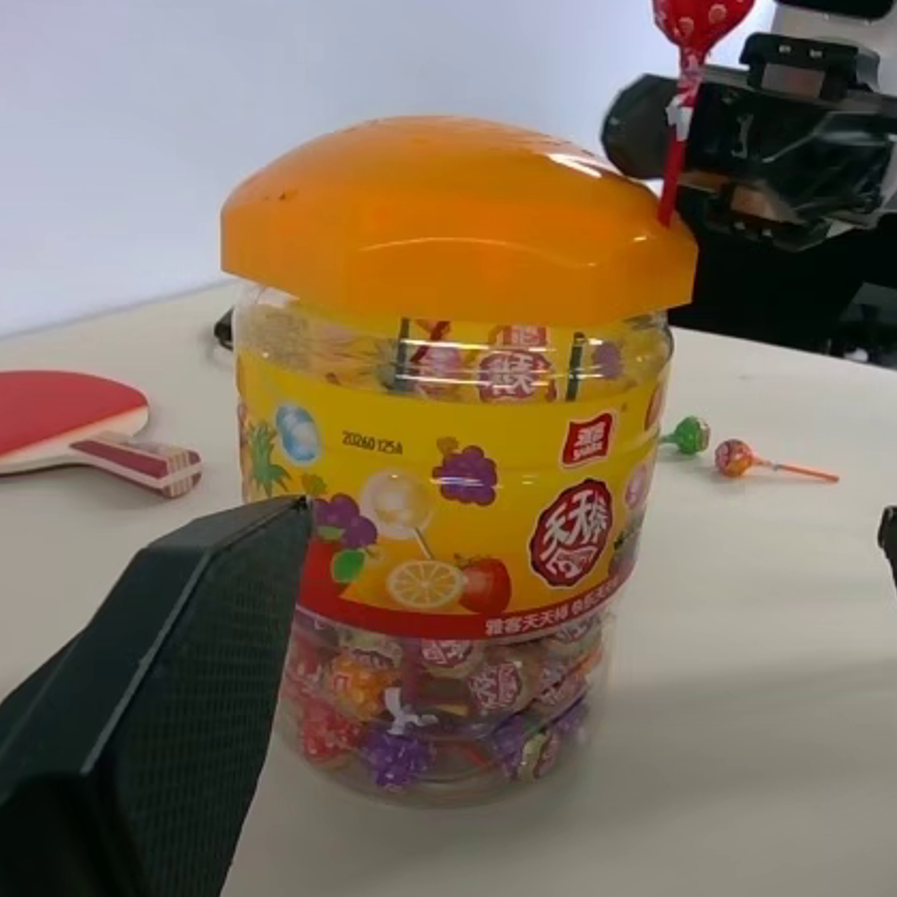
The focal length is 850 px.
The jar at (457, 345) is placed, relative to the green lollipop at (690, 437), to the left in this shot.
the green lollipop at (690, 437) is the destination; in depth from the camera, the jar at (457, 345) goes farther
